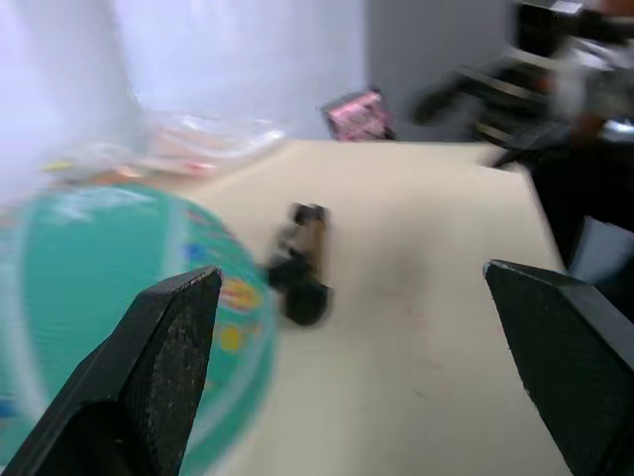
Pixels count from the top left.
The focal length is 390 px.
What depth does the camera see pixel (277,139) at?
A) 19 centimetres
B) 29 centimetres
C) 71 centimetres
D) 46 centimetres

C

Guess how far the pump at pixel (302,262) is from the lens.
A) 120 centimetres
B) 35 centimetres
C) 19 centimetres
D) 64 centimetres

B

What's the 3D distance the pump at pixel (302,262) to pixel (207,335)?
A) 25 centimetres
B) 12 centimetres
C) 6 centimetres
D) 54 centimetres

A

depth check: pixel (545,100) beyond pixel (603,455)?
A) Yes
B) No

A

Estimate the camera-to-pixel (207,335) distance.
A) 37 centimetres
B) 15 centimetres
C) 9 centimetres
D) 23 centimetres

C

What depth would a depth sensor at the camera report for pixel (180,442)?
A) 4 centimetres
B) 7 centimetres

B

